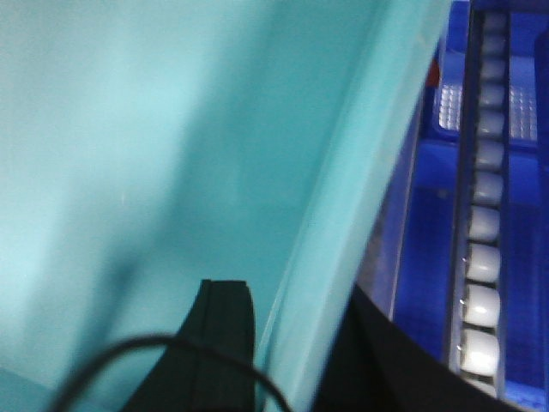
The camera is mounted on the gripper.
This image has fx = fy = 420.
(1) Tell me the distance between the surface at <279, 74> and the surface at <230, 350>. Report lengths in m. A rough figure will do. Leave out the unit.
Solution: 0.14
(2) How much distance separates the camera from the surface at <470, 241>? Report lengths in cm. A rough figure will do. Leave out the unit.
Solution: 37
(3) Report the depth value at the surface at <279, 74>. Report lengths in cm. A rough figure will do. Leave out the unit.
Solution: 19
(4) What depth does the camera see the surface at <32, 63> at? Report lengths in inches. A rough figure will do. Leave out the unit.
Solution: 8
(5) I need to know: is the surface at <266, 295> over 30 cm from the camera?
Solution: no
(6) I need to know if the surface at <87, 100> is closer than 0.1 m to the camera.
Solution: no
